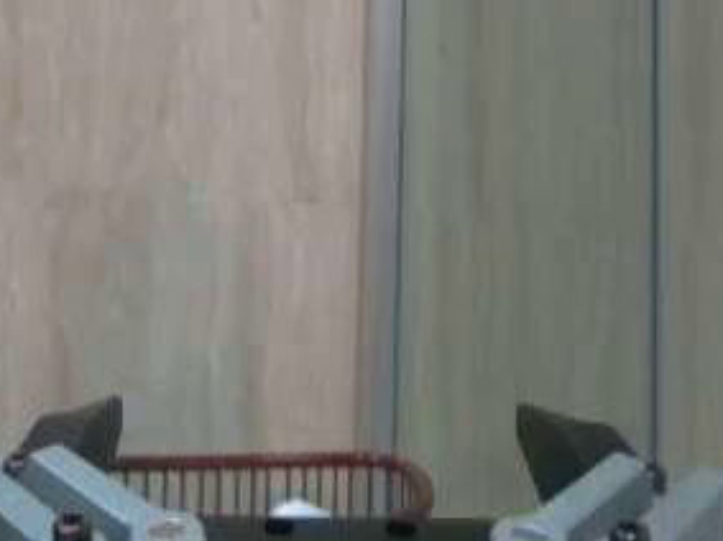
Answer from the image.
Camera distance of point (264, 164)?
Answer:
89.8 centimeters
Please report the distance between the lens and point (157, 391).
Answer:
84.2 centimeters
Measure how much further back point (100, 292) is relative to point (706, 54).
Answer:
16.3 centimeters
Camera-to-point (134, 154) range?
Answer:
82.4 centimeters
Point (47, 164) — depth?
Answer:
77.9 centimeters
